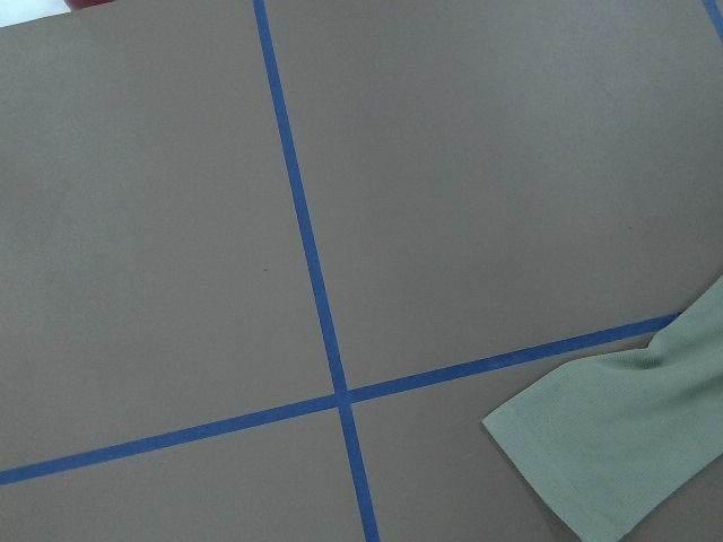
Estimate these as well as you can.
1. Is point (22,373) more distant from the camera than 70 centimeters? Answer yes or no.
no
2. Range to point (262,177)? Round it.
44 centimeters
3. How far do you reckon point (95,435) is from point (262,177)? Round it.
24 centimeters
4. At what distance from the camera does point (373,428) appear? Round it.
39 centimeters
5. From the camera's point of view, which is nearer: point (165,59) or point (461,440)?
point (461,440)
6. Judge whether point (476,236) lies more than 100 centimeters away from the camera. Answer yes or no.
no
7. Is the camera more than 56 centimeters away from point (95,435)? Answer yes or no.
no
